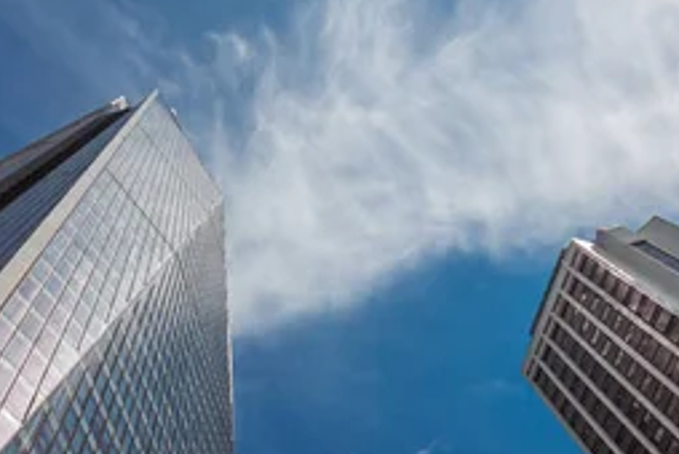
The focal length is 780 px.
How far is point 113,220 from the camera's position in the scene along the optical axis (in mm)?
77134

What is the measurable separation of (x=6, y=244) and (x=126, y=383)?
1670 cm

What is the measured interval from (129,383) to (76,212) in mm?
15221

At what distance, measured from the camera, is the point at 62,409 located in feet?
163

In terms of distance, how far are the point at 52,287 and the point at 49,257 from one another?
330cm

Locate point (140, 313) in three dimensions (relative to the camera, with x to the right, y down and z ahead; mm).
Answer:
(-19208, 8659, 75978)

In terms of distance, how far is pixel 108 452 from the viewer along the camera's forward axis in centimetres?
5783

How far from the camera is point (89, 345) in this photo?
5554 centimetres

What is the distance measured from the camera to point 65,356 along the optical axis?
4913 cm

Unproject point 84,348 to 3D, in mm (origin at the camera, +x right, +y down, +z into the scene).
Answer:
(-17535, 8550, 53977)

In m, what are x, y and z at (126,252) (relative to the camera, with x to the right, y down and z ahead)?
(-20.34, 2.72, 75.95)

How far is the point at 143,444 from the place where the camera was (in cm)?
6786

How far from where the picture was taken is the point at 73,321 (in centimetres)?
5296

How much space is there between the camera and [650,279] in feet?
259

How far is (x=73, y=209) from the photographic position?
6579 cm
